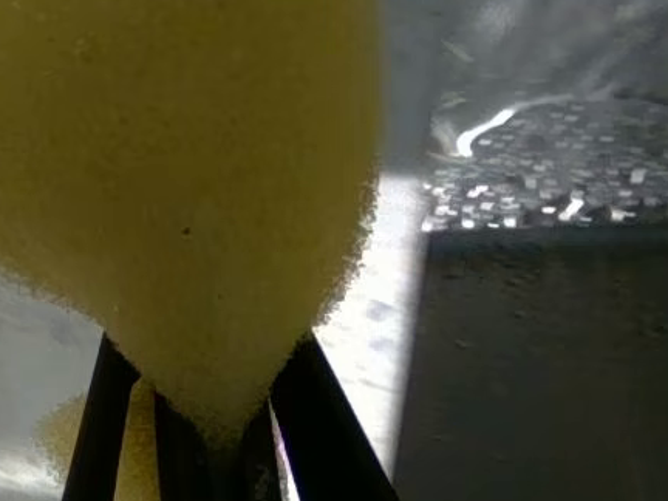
Input: For this image, is the camera closer to the point at <623, 480> or not, when compared with the point at <466, 235>? (yes/no)
Output: Yes
Input: distance the point at <569, 240> and the point at <623, 480>
Answer in inches. A rough figure will do.
Output: 5
Input: How far away from the viewer does the point at <622, 345> sit, in inches? A rough figure will do.
Output: 16
Input: What depth would a depth sensor at the camera report for the point at <622, 353>, in inches? A rough figure will do.
Output: 16
Input: need distance the point at <622, 345> to the point at <645, 156>
Answer in inches. A rough figure will do.
Output: 3
Input: Of the two, the point at <569, 240> and the point at <654, 480>, which one is farther back?
Output: point at <569, 240>
